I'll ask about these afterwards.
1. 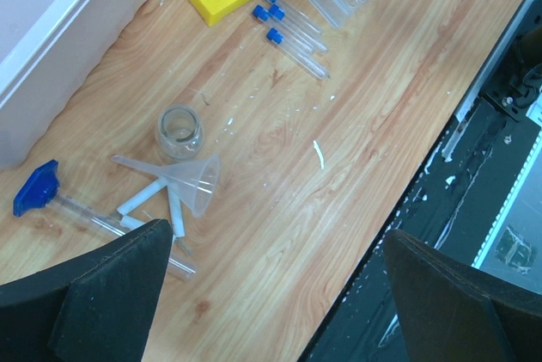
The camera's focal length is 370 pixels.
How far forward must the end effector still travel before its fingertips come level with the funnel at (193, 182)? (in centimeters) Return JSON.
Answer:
{"answer_cm": 15.6}
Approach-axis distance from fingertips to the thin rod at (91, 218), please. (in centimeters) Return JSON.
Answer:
{"answer_cm": 12.0}
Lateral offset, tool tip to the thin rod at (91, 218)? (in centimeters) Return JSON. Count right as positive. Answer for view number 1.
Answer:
{"right_cm": -18.2}
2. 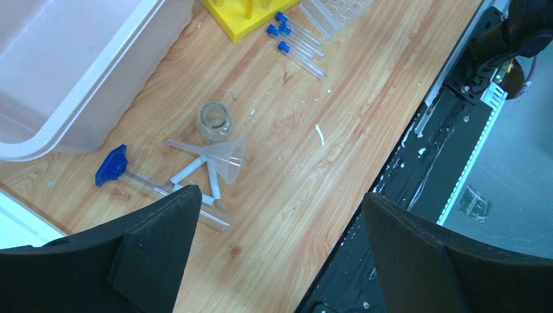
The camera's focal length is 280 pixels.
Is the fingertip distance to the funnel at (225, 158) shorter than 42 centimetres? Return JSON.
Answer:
{"answer": true}
